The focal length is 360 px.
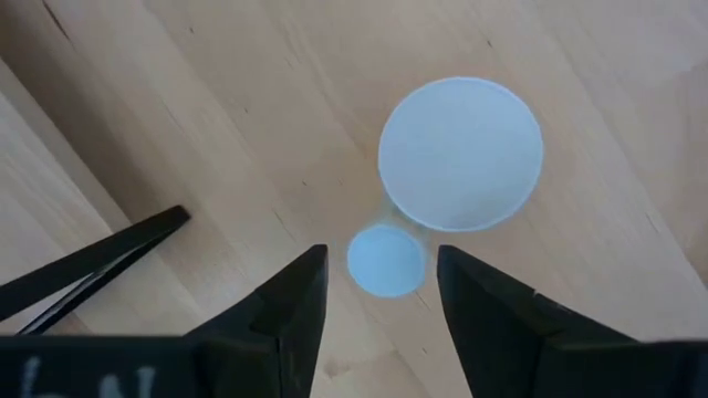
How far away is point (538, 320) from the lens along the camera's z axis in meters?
0.06

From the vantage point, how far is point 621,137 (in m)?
0.15

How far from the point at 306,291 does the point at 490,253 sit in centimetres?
12.6

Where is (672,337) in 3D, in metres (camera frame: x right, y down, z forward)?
(0.148, 0.066, 0.164)

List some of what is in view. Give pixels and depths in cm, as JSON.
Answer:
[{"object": "small bottle", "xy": [385, 262], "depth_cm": 11.9}, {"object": "bigger bottle", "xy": [461, 154], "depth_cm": 10.1}]

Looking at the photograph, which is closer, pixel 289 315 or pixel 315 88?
pixel 289 315

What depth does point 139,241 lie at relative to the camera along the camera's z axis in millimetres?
173

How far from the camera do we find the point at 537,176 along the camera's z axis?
0.10 meters

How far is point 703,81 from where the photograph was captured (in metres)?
0.14

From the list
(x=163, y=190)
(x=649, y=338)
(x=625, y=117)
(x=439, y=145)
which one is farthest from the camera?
(x=163, y=190)

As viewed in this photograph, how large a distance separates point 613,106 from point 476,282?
118mm

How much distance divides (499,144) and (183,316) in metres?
0.22

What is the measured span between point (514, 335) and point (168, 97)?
196mm

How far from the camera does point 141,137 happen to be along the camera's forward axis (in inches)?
7.93

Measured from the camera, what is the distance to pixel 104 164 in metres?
0.21

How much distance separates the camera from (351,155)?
17.7 centimetres

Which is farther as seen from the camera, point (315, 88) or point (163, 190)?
point (163, 190)

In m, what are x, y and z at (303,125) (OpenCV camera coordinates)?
(-0.024, -0.035, 0.178)
